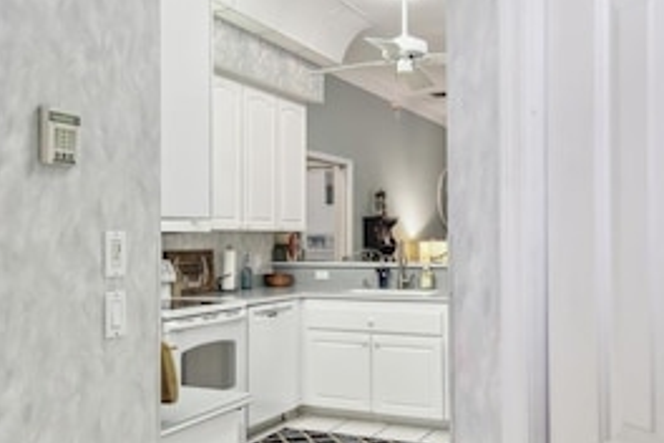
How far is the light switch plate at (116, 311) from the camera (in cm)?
187.8
